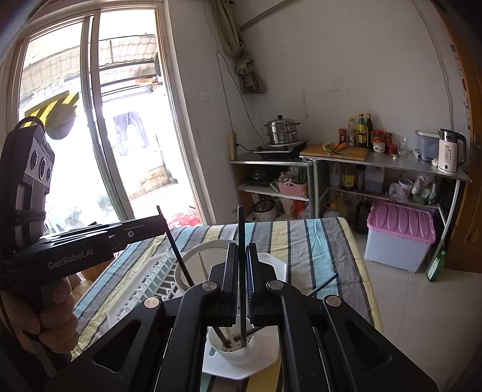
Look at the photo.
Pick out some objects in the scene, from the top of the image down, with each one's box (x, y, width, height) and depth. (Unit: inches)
green bottle: [358, 113, 10, 35], 44.2 in
wooden cutting board: [300, 144, 68, 17], 38.6 in
pink plastic basket: [278, 182, 30, 16], 51.6 in
white round plate: [174, 239, 61, 53], 14.7 in
white plastic dish rack: [107, 251, 71, 77], 16.1 in

